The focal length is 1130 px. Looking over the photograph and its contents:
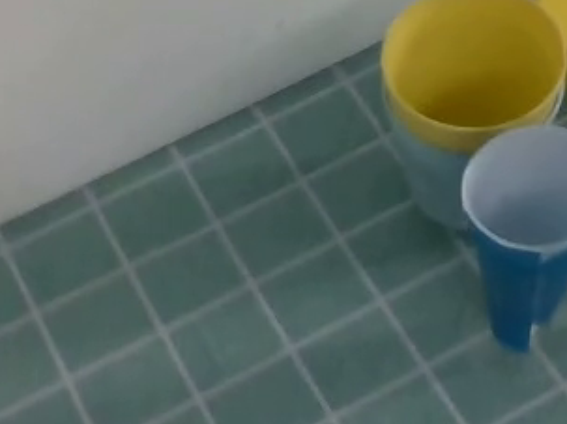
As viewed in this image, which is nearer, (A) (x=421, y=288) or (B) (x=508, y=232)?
(B) (x=508, y=232)

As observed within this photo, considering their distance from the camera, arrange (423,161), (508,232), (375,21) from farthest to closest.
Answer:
(375,21)
(423,161)
(508,232)

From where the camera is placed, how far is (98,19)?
0.527m

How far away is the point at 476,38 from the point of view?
548 millimetres

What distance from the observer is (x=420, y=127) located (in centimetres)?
51.6

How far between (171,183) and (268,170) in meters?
0.055

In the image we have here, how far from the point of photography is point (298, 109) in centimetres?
65.9

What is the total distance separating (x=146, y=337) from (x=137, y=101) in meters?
0.121

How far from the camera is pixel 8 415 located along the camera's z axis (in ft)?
1.878

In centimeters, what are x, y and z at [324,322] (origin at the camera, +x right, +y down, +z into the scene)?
(2.1, 5.6, 57.8)

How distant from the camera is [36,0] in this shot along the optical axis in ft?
1.651

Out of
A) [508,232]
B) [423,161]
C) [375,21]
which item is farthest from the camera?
[375,21]

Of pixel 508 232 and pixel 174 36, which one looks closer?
pixel 508 232

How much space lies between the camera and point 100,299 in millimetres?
604

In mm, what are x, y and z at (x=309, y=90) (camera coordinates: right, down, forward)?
(15, -71, 666)

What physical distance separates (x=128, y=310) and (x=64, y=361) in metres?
0.041

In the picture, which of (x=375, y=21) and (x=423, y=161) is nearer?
(x=423, y=161)

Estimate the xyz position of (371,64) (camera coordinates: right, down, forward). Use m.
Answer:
(0.052, -0.087, 0.670)

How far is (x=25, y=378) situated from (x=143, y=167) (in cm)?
13.8

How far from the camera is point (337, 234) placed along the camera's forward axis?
0.607m

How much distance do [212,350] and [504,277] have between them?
0.576ft

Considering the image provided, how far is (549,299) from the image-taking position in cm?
50.3

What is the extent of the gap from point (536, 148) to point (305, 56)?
192 mm
